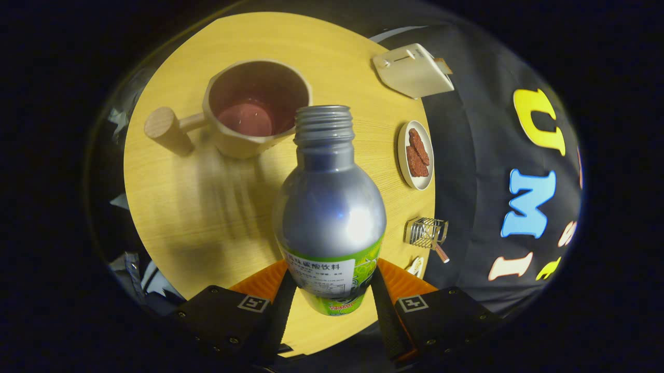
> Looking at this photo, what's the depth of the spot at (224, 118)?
0.154 m
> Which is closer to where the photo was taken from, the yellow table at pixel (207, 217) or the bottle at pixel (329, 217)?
the bottle
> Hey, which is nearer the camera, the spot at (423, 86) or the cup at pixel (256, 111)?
the cup at pixel (256, 111)
